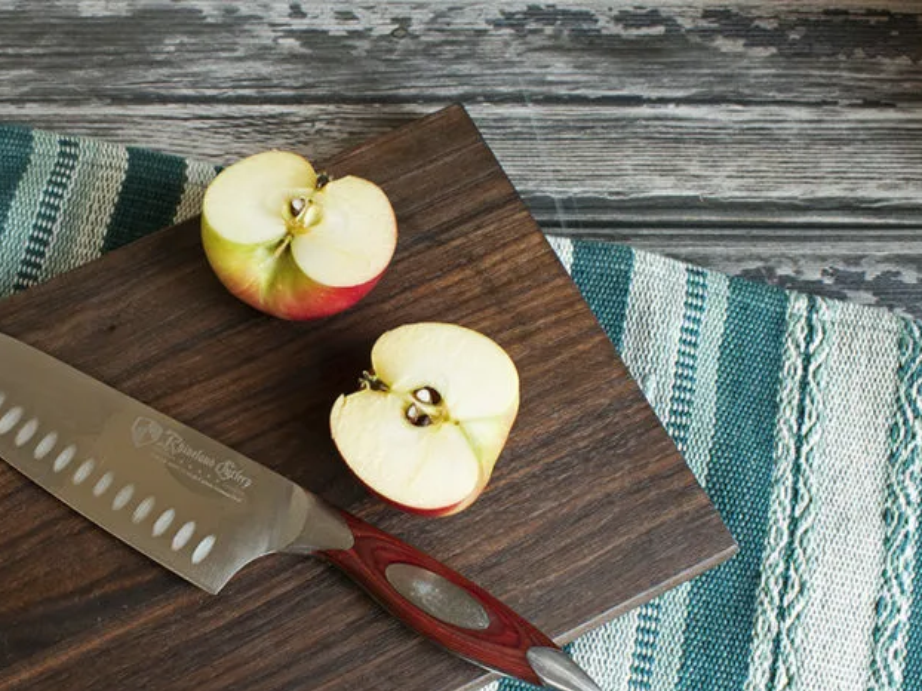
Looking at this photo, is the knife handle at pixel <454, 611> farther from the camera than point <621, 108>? no
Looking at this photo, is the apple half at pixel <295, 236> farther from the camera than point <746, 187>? no
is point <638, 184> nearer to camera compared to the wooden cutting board no
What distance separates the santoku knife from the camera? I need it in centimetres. around 76.7 centimeters
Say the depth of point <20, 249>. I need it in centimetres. around 88.1 centimeters
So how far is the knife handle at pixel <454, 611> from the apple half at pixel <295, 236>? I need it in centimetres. around 15.5 centimeters
